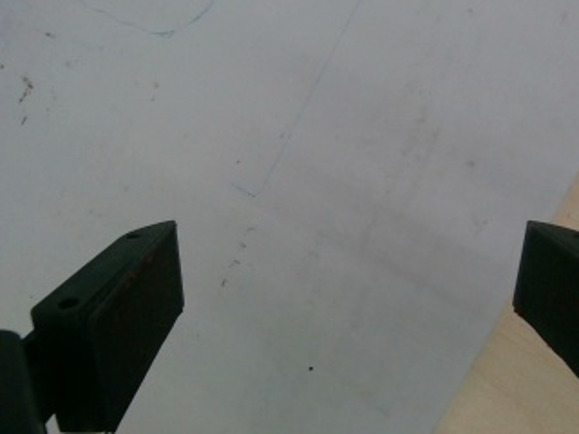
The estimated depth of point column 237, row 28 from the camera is 20.8cm.
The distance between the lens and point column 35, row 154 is 23.4cm.
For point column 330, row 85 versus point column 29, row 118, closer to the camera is point column 330, row 85.
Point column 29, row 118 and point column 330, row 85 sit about 17.7cm from each other.
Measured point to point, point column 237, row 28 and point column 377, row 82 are 8.0cm apart.
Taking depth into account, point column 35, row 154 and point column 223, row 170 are 11.7cm apart.
